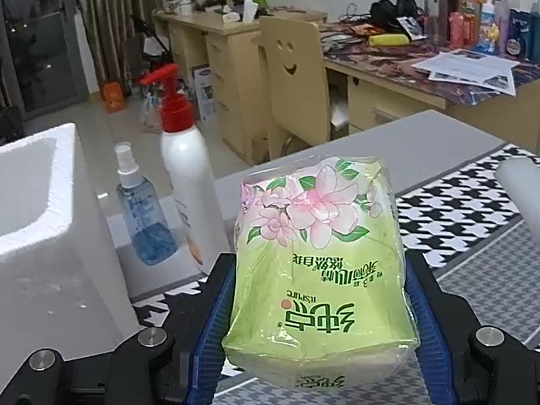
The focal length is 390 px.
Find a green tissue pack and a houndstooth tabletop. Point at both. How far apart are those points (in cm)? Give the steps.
Green tissue pack: at (317, 278), depth ≈ 11.0 cm
Houndstooth tabletop: at (469, 221), depth ≈ 41.6 cm
Difference across the image ≈ 17.4 cm
Depth difference = 41.6 - 11.0 = 30.6 cm
Straight-line distance = √(difference across the image² + depth difference²) = √(17.4² + 30.6²) = 35.2 cm
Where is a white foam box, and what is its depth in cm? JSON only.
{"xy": [0, 246], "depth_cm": 15.4}
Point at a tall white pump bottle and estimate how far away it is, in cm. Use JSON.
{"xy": [187, 183], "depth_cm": 30.7}
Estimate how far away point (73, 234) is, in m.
0.176
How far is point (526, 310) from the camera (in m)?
0.296
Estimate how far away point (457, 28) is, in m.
1.121
